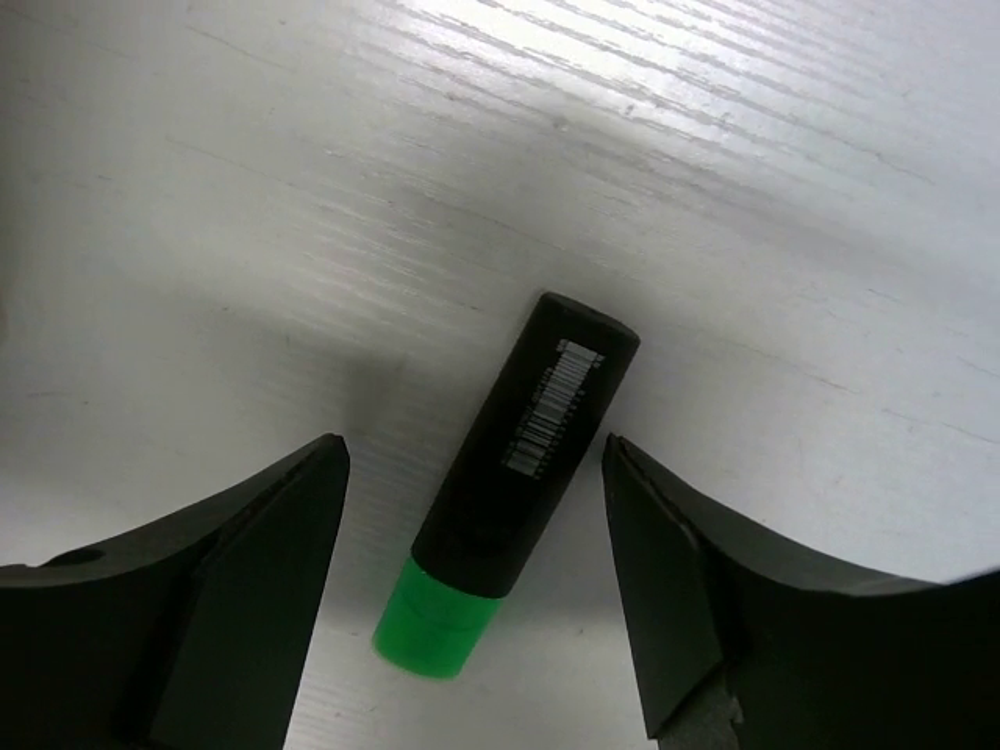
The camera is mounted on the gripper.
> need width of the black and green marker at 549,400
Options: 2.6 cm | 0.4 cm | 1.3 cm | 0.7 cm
2.6 cm
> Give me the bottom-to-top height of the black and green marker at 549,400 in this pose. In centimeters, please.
1.5 cm
